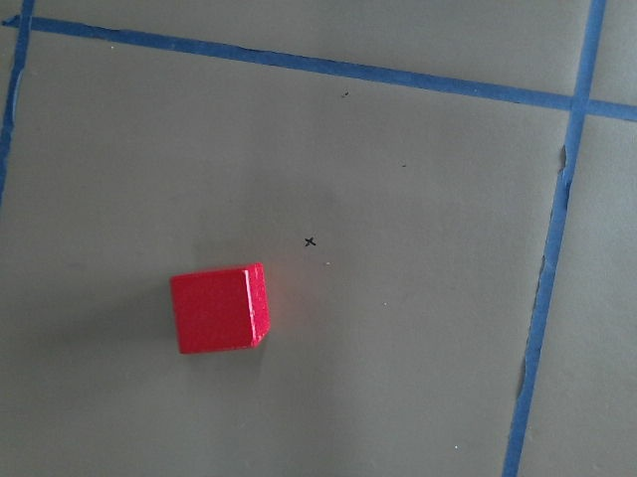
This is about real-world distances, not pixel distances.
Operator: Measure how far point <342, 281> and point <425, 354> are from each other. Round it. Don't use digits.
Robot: eight centimetres
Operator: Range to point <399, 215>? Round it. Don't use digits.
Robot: thirty-two centimetres
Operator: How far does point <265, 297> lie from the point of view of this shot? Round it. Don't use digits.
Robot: thirty-two centimetres
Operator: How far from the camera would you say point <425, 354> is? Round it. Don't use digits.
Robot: thirty-two centimetres
